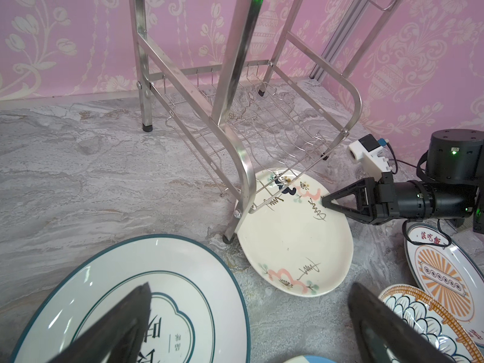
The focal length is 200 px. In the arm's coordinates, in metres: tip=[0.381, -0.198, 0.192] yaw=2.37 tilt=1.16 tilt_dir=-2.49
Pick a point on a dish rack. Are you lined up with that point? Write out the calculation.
Dish rack: at (282, 142)
Going straight down, the gripper lands at: (194, 329)
Gap right in the image ≈ 0.147 m
Gap up in the image ≈ 0.330 m
Image right, in the arm's axes = (cos(yaw), sin(yaw)) = (cos(2.37), sin(2.37)) = (-0.717, 0.697)
Image up, in the arm's axes = (-sin(yaw), cos(yaw)) = (-0.697, -0.717)
Move = gap right * image right + gap up * image up = 0.147 * (-0.717, 0.697) + 0.330 * (-0.697, -0.717) = (-0.335, -0.134) m
New position = tip + move = (0.381, -0.198) + (-0.335, -0.134) = (0.046, -0.332) m
Length of the move = sqrt((-0.335)^2 + (-0.134)^2) = 0.361 m
Lined up (within 0.02 m)? 0.361 >= 0.02, so no
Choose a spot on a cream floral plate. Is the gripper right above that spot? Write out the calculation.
Cream floral plate: at (295, 237)
Going straight down, the gripper lands at: (194, 329)
Gap right in the image ≈ 0.144 m
Gap up in the image ≈ 0.118 m
Image right, in the arm's axes = (cos(yaw), sin(yaw)) = (cos(2.37), sin(2.37)) = (-0.717, 0.697)
Image up, in the arm's axes = (-sin(yaw), cos(yaw)) = (-0.697, -0.717)
Move = gap right * image right + gap up * image up = 0.144 * (-0.717, 0.697) + 0.118 * (-0.697, -0.717) = (-0.185, 0.016) m
New position = tip + move = (0.381, -0.198) + (-0.185, 0.016) = (0.196, -0.182) m
Length of the move = sqrt((-0.185)^2 + 0.016^2) = 0.186 m
Lined up (within 0.02 m)? 0.186 >= 0.02, so no
